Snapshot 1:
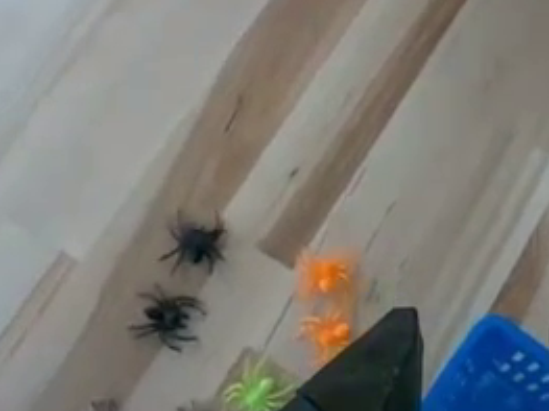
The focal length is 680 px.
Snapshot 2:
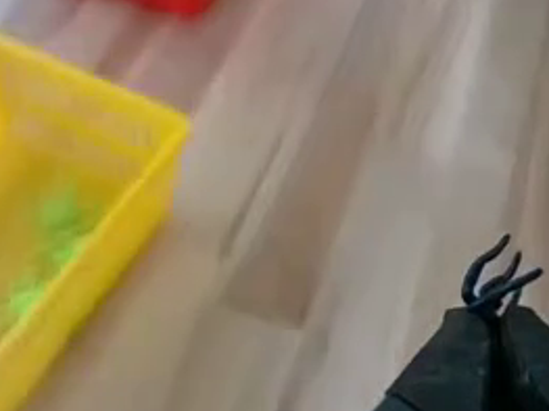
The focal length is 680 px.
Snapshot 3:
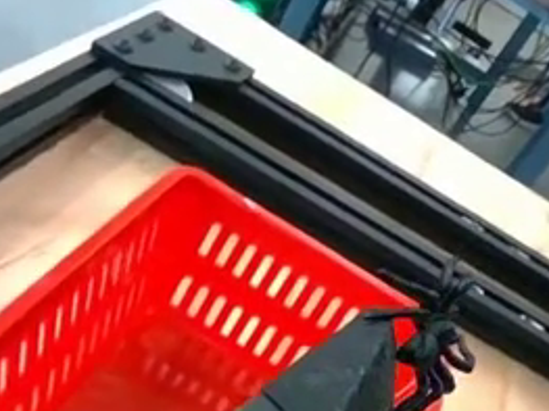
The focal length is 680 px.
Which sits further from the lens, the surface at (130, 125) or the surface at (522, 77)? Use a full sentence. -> Of the surface at (522, 77) and the surface at (130, 125), the more distant from the viewpoint is the surface at (522, 77).
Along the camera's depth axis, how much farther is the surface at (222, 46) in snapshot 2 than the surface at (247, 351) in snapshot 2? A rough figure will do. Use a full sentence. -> From the viewpoint, the surface at (222, 46) in snapshot 2 is farther than the surface at (247, 351) in snapshot 2 by approximately 0.10 m.
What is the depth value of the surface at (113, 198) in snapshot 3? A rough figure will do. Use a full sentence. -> Looking through the camera, the surface at (113, 198) in snapshot 3 is about 0.31 m away.
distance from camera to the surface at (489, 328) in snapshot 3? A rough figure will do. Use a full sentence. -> The surface at (489, 328) in snapshot 3 appears at a camera distance of 0.33 m.
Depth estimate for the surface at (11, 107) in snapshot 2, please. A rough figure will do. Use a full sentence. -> In camera coordinates, the surface at (11, 107) in snapshot 2 has a depth of 0.34 m.
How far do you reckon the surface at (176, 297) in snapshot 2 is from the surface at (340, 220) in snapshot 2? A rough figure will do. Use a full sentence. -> As the crow flies, the surface at (176, 297) in snapshot 2 to the surface at (340, 220) in snapshot 2 is 0.08 m.
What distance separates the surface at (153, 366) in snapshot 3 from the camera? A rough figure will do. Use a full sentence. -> The surface at (153, 366) in snapshot 3 has a depth from the camera of 0.25 m.
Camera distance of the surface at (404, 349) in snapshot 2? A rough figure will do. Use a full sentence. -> The surface at (404, 349) in snapshot 2 has a depth from the camera of 0.30 m.
